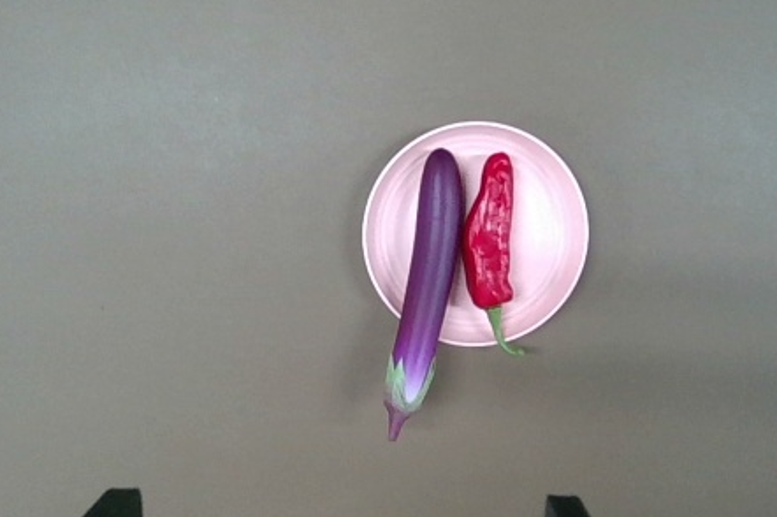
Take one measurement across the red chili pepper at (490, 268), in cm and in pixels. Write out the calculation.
Physical size ≈ 15.0 cm
Edge pixels: (485, 166), (494, 337)
Size in pixels = √((494 − 485)² + (337 − 166)²) = 171 px
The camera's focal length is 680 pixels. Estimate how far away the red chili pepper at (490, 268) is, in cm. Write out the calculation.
Depth = focal length × physical size ÷ size in pixels = 680 × 15.0 ÷ 171 = 59.6 cm
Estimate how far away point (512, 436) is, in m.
0.649
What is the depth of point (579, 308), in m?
0.631
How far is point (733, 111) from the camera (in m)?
0.602
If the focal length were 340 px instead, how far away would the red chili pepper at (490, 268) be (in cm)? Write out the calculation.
Depth = focal length × physical size ÷ size in pixels = 340 × 15.0 ÷ 171 = 29.8 cm
